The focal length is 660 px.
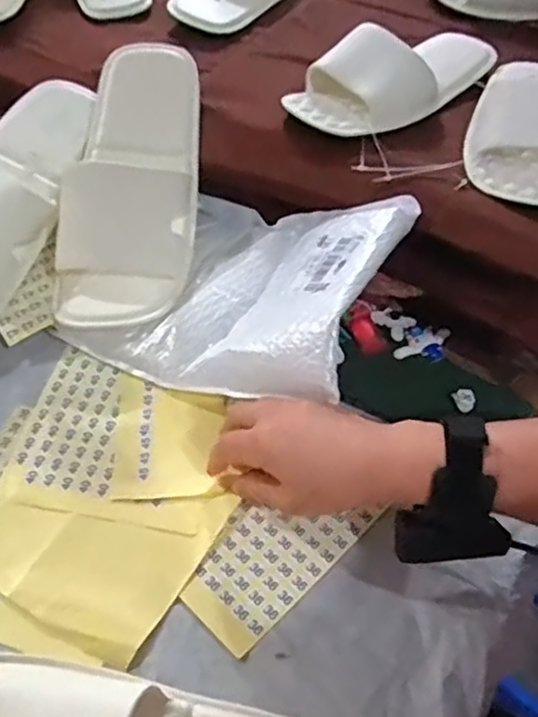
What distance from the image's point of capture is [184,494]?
48.9 cm

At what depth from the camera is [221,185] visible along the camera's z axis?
0.631 meters

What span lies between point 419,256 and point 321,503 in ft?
0.782

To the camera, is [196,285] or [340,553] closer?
[340,553]

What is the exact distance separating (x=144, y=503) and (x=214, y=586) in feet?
0.271

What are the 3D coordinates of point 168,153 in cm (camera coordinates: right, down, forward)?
(-9.1, -18.4, 60.9)

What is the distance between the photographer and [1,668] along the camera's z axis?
38.5 centimetres

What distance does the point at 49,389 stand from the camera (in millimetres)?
553

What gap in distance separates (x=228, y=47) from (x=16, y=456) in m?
0.474

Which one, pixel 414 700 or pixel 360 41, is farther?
pixel 360 41

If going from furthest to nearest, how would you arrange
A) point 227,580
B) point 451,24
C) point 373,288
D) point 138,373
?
point 451,24 → point 373,288 → point 138,373 → point 227,580

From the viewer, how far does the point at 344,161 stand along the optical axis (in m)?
0.580

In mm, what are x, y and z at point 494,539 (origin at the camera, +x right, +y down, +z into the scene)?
(145, 116, 420)

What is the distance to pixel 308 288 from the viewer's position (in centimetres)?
50.2

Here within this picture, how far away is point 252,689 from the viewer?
408 millimetres

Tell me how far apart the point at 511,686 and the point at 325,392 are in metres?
0.559

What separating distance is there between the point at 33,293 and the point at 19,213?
2.65 inches

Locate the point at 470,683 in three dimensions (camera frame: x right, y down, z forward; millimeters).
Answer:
(128, 207, 412)

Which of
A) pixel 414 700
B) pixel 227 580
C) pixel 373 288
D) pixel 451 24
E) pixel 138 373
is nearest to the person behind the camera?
pixel 414 700

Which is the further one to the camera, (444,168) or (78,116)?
(78,116)

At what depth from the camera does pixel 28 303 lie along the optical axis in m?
0.580

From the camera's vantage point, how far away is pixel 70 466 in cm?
50.6

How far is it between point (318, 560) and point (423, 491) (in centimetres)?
10.6
